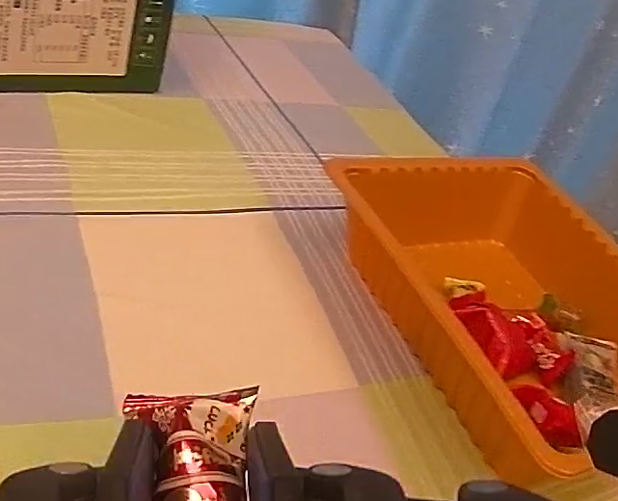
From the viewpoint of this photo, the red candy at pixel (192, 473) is 13.7 cm away.
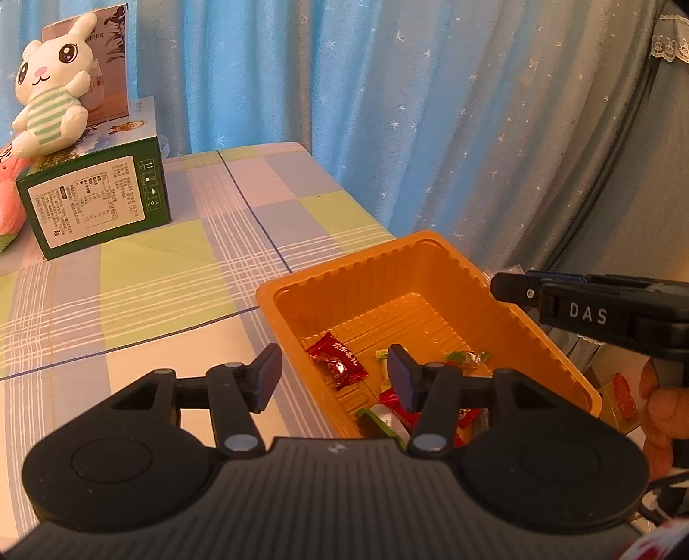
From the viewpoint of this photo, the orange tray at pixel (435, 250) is 34.6 cm away.
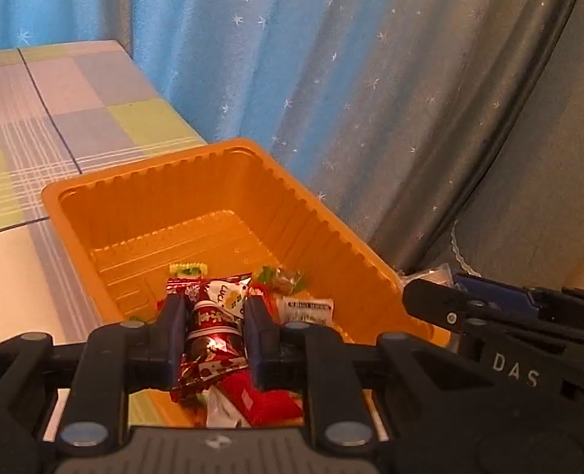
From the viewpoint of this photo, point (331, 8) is 86.3 cm away.
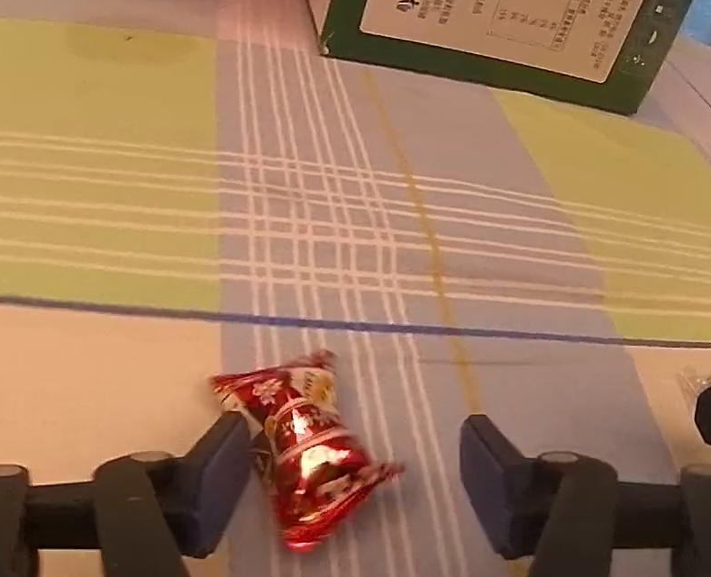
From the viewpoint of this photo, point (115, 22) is 30.5 cm away.
